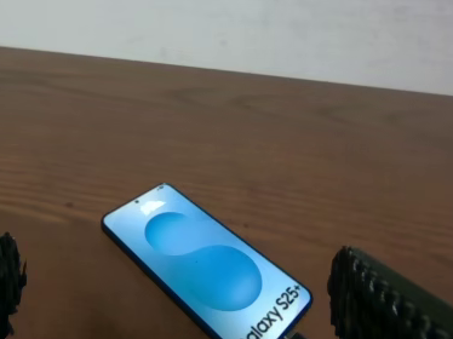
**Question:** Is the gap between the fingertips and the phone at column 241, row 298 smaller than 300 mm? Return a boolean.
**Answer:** True

